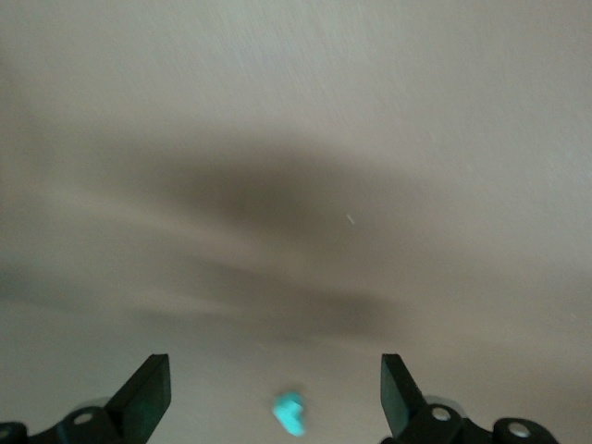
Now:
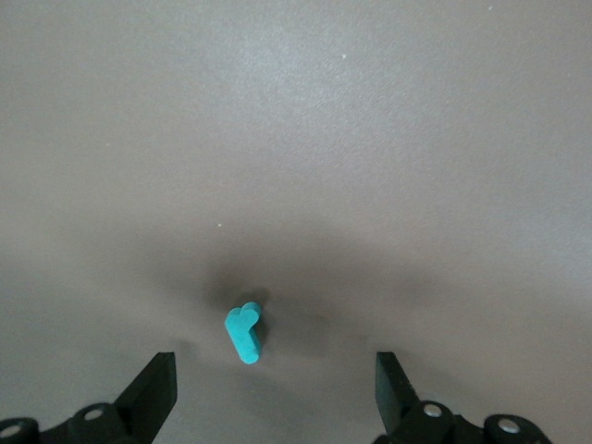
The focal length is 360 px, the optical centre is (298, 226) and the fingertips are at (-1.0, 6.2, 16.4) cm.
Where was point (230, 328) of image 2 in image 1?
[282, 417]
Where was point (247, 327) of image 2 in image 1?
[294, 415]
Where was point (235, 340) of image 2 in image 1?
[284, 422]
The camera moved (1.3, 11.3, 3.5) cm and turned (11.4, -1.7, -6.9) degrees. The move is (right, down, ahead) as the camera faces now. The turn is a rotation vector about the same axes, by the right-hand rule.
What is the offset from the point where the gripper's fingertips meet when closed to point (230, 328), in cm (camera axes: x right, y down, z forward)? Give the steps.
Same point in image 1: (282, 417)
Lens distortion: small
Without the rotation = (282, 417) rotated by (-11.4, 1.7, 6.9) degrees = (260, 517)
Disparity in y = 517 - 328 = 189 px
Pixels from centre = 517 - 226 = 291 px
Depth = (focal length · move down - pixels from centre · move ahead) / disparity = (360 · 11.3 - 291 · 3.5) / 189 = (4068 - 1018.5) / 189 = 3049.5 / 189 = 16.1 cm
Right of the camera = (x - centre x) · depth / focal length = (230 - 298) · 16.1 / 360 = -3.0 cm
Down from the camera = (y - centre y) · depth / focal length = (328 - 226) · 16.1 / 360 = 4.6 cm
From the fingertips = (right, down, depth) - fingertips = (-3.0, 4.6, 16.1) - (-1.0, 6.2, 16.4) = (-2.0, -1.6, -0.3) cm
Would closing now pinch that exact spot? maybe
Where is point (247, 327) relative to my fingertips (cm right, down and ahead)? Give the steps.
Same point in image 1: (294, 415)
Lens distortion: small
Without the rotation = (294, 415) rotated by (-11.4, 1.7, 6.9) degrees = (274, 517)
Disparity in y = 517 - 327 = 190 px
Pixels from centre = 517 - 226 = 291 px
Depth = (focal length · move down - pixels from centre · move ahead) / disparity = (360 · 11.3 - 291 · 3.5) / 190 = (4068 - 1018.5) / 190 = 3049.5 / 190 = 16.1 cm
Right of the camera = (x - centre x) · depth / focal length = (247 - 298) · 16.1 / 360 = -2.3 cm
Down from the camera = (y - centre y) · depth / focal length = (327 - 226) · 16.1 / 360 = 4.5 cm
From the fingertips = (right, down, depth) - fingertips = (-2.3, 4.5, 16.1) - (-1.0, 6.2, 16.4) = (-1.3, -1.7, -0.3) cm
Would closing now pinch that exact spot? maybe
